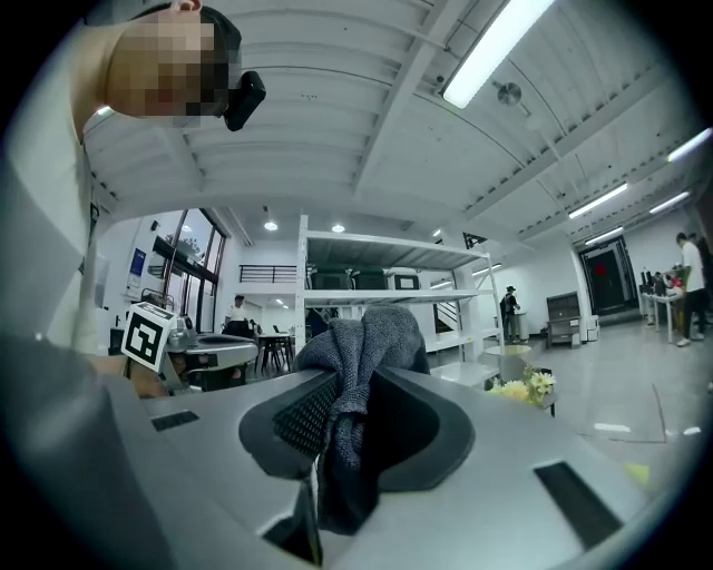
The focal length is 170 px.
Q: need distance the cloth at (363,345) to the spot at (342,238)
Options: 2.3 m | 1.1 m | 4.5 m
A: 1.1 m
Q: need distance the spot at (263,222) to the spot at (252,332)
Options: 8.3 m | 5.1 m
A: 5.1 m
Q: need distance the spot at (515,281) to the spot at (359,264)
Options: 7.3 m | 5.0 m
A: 5.0 m
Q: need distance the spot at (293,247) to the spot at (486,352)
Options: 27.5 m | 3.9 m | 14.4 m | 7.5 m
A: 7.5 m
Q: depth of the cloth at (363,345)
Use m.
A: 0.1 m
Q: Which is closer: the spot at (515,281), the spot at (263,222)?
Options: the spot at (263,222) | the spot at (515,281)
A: the spot at (515,281)
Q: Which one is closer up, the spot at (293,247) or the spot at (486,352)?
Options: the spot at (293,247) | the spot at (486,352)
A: the spot at (486,352)
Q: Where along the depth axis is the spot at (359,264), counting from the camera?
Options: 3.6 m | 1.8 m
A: 1.8 m
